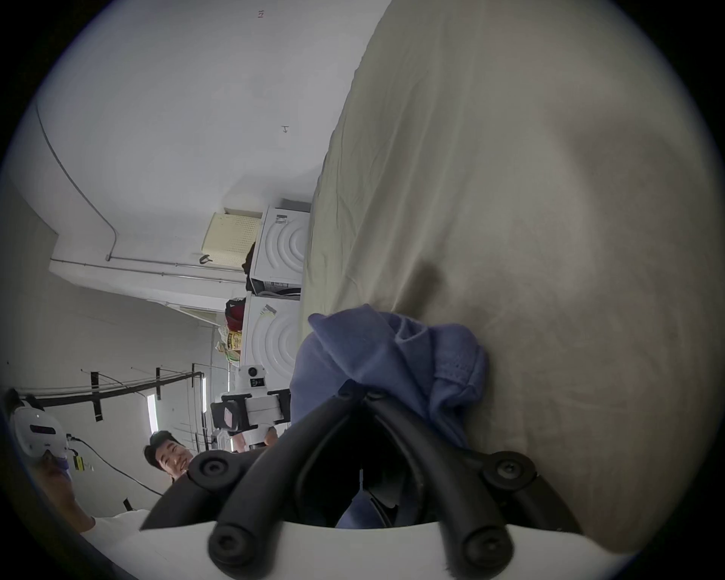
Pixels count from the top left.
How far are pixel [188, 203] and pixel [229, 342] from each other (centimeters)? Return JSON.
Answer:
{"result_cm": 129.3}
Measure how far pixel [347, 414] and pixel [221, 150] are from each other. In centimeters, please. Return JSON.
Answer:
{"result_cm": 152.8}
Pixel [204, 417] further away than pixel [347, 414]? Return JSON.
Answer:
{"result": true}
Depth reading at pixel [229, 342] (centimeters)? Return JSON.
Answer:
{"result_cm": 110.8}
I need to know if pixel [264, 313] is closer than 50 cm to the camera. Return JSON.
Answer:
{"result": false}
